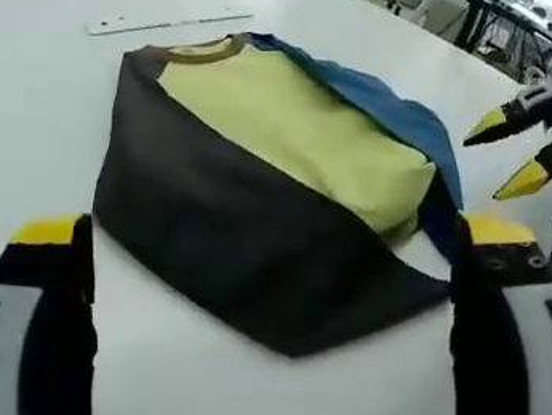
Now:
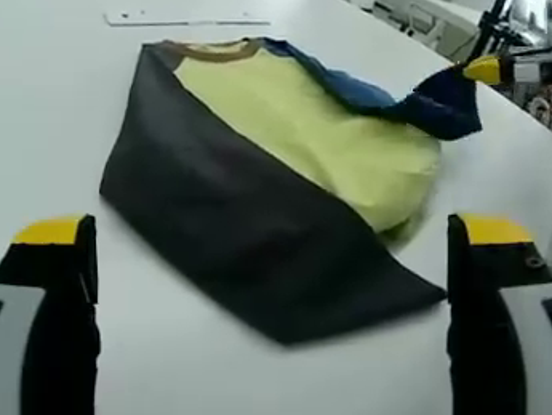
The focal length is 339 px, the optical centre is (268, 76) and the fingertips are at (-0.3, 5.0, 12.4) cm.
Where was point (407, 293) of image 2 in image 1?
[411, 296]
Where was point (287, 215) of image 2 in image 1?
[282, 223]
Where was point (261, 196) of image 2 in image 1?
[255, 205]
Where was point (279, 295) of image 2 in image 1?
[279, 306]
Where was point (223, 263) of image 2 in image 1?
[220, 278]
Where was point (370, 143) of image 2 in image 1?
[365, 138]
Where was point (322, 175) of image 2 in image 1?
[317, 178]
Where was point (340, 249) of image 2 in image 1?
[339, 254]
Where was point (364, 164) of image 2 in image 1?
[360, 162]
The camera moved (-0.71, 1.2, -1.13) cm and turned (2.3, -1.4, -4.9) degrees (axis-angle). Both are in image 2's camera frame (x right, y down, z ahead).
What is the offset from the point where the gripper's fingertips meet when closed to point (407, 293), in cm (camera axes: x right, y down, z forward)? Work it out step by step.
Match in image 1: (411, 296)
Lens distortion: too large to triangulate
Depth by eye: about 17.8 cm
Right of the camera: about 9.3 cm
Down from the camera: about 14.6 cm
From the fingertips = (right, down, depth) - fingertips = (9.3, 14.6, 17.8) - (-0.3, 5.0, 12.4) = (9.6, 9.6, 5.4) cm
Would the fingertips close on that exact spot? no
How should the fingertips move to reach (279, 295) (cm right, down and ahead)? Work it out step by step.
Match in image 1: (279, 306)
Lens distortion: too large to triangulate
Depth by eye: about 16.9 cm
Right of the camera: about 0.6 cm
Down from the camera: about 12.9 cm
From the fingertips = (right, down, depth) - fingertips = (0.6, 12.9, 16.9) - (-0.3, 5.0, 12.4) = (0.9, 7.9, 4.5) cm
Would the fingertips close on that exact spot? no
